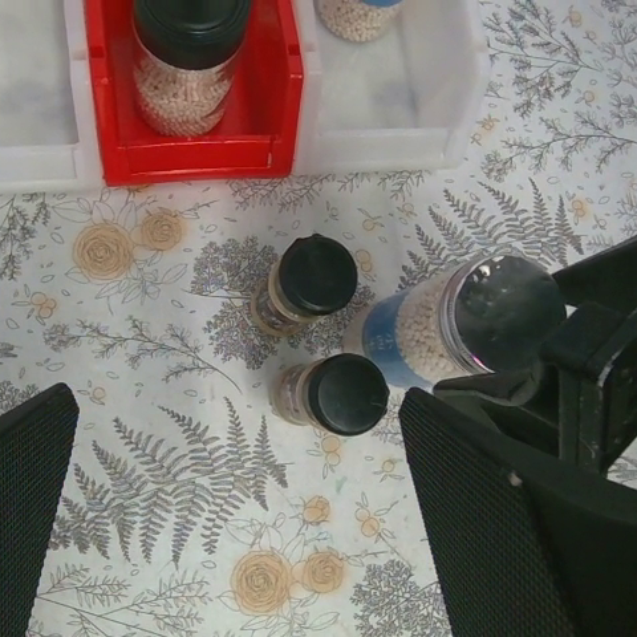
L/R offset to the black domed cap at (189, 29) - Left 2.8 centimeters
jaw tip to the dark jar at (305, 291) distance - 14.4 centimeters
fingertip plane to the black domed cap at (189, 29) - 21.6 centimeters
